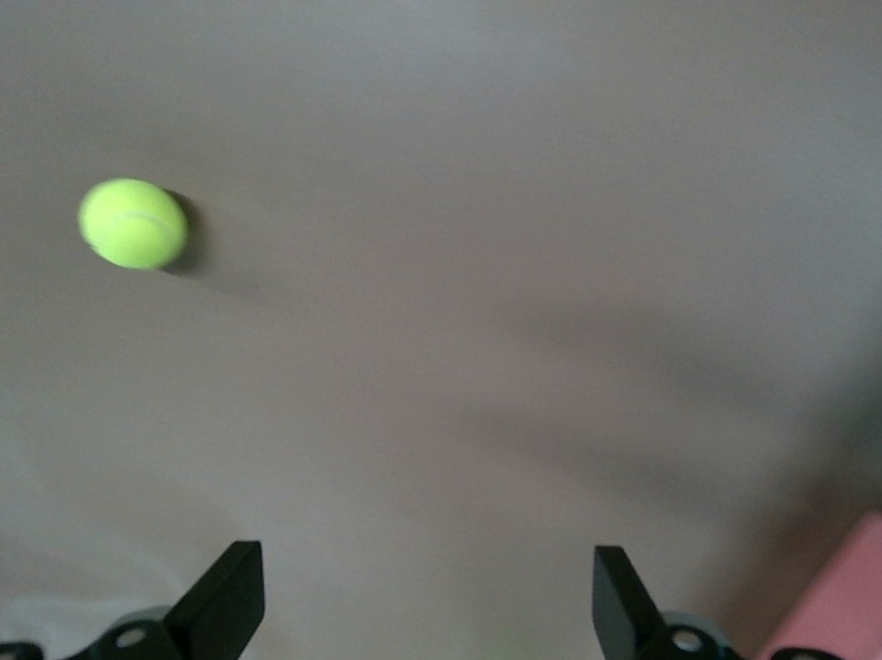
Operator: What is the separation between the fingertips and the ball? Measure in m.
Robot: 0.352 m in a straight line.
